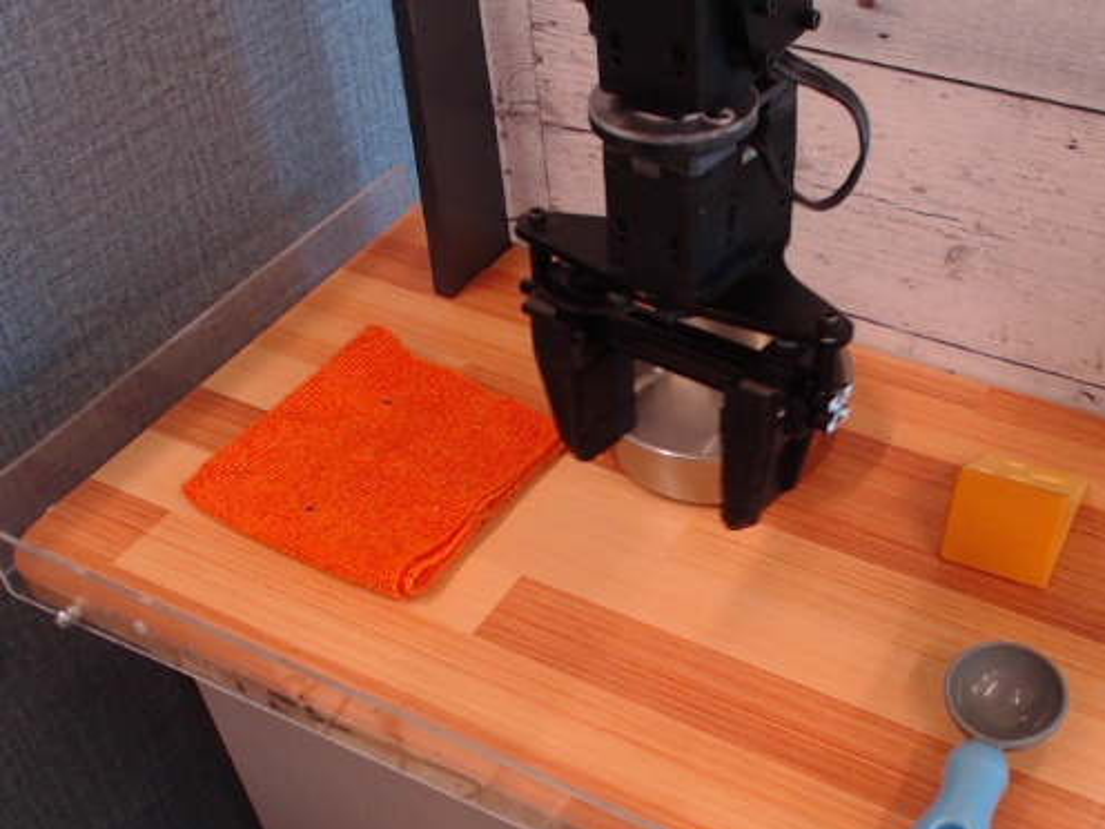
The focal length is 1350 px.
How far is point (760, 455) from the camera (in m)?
0.344
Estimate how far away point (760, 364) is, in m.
0.338
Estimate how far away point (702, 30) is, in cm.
29.1
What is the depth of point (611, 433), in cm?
39.9
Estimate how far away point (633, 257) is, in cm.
33.6
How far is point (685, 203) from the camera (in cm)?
31.7
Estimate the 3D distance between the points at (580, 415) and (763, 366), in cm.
6.7
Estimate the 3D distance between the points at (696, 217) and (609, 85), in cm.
3.5
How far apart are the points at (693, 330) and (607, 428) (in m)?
0.052
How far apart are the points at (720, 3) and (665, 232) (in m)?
0.055
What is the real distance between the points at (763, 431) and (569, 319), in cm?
6.4
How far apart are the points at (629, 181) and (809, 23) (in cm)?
5.6
